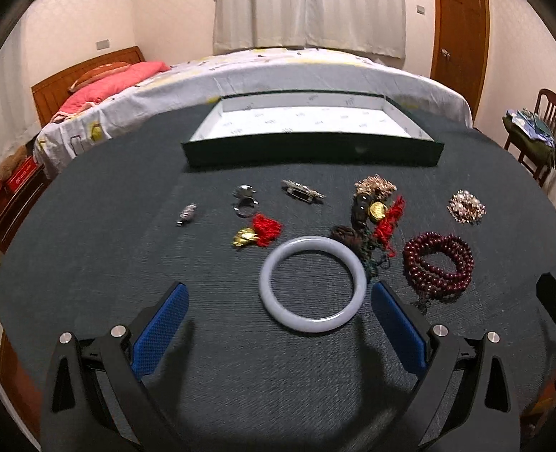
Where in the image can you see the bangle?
[313,282]

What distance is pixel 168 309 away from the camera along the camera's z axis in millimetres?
86

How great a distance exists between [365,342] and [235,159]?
0.218 meters

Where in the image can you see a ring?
[245, 202]

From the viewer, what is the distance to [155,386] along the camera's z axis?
93 mm

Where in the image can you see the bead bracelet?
[438, 268]

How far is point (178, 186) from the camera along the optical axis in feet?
0.736

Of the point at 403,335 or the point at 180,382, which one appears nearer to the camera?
the point at 403,335

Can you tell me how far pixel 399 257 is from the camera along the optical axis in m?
0.149

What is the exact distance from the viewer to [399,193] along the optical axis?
0.651 ft

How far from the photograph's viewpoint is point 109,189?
241mm

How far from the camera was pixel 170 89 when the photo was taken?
1.760 ft

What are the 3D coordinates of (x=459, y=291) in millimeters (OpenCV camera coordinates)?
(139, 51, 121)

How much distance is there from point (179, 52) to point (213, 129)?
2030 millimetres

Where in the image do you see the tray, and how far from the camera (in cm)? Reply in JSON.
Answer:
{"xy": [311, 153], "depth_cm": 23.4}

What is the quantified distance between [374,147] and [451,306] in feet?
0.607

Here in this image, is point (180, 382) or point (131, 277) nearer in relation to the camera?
point (180, 382)

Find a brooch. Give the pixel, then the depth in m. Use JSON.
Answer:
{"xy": [303, 191], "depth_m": 0.193}

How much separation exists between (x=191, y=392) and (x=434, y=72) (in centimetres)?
258.4

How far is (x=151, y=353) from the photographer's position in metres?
0.066

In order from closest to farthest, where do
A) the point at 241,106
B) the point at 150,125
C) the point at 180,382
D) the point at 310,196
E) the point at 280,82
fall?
the point at 180,382
the point at 310,196
the point at 241,106
the point at 150,125
the point at 280,82

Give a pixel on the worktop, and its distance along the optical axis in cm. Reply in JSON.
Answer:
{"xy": [101, 278], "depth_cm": 14.6}

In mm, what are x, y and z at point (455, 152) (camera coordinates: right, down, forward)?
(296, -121, 263)
